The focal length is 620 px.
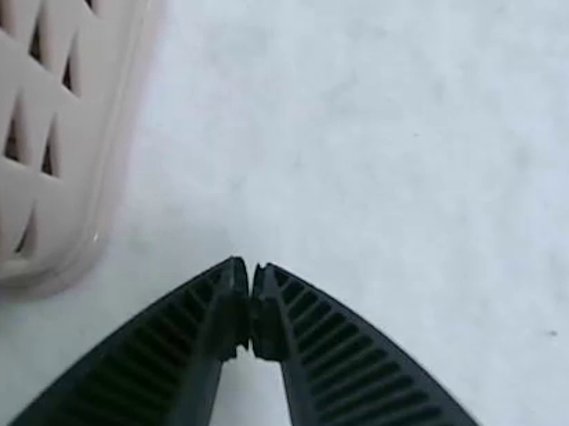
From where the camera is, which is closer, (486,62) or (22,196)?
(22,196)

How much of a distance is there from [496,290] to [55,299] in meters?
0.095

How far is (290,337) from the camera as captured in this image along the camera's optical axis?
101 mm

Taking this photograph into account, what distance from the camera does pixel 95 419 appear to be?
0.283ft

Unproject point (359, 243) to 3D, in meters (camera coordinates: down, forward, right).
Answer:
(0.007, 0.137, 0.017)

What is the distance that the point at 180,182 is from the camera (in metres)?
0.136

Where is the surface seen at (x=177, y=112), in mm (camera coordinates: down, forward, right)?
(-22, 136, -24)

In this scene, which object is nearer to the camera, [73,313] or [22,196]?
[22,196]

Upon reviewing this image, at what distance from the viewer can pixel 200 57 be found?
0.137 metres

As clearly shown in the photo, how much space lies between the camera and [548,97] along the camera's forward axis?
141mm

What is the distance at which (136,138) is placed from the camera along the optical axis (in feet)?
0.449

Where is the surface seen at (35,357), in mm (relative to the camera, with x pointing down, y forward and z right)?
(30, 133, -52)

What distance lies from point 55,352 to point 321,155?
0.070 metres

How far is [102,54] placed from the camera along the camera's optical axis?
0.365 ft

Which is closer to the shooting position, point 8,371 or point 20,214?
point 20,214

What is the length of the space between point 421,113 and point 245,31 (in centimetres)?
4.4

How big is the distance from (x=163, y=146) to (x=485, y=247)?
2.93 inches

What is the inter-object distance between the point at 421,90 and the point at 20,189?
89 mm

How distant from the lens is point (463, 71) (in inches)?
5.55

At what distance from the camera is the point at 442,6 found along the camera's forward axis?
0.142 meters

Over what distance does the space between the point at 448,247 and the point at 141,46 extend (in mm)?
80
